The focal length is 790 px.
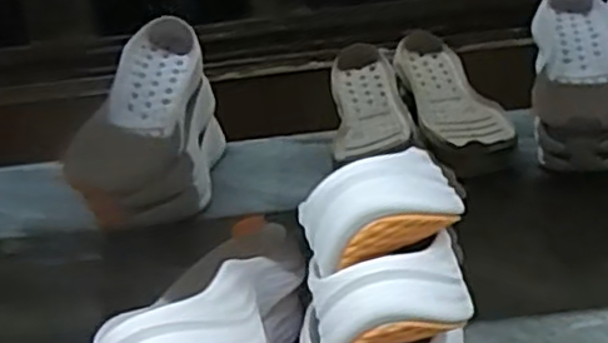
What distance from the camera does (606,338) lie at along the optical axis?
2.081ft

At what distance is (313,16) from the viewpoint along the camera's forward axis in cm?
228.6

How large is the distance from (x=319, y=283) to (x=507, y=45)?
1.373m

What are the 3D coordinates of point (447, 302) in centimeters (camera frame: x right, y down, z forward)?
(8.2, 7.5, 45.7)

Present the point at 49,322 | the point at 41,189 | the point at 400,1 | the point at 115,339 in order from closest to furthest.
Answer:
1. the point at 115,339
2. the point at 49,322
3. the point at 41,189
4. the point at 400,1

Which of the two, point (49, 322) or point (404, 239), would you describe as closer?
point (404, 239)

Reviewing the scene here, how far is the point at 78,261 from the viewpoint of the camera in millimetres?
881

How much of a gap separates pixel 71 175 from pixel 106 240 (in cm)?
8.7

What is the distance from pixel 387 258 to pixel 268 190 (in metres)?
0.536

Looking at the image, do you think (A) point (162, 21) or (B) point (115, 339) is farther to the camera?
(A) point (162, 21)

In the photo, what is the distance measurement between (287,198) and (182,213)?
13.4 cm

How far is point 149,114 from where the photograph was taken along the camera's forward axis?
970 mm

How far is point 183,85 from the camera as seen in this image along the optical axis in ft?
3.312

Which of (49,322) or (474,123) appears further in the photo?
(474,123)

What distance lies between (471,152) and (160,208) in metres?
0.354

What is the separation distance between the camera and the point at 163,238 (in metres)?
0.889

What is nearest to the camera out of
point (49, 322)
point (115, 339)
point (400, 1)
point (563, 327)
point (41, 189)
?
point (115, 339)

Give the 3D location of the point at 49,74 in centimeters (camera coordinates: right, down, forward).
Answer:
(-73.5, -28.0, 227.3)

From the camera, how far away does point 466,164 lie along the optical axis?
89.3 cm

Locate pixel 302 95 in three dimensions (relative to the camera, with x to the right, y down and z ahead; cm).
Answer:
(-0.4, -17.0, 177.1)

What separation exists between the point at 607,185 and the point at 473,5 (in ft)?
4.565

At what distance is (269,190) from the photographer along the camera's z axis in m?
0.984

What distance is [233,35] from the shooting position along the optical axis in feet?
7.590
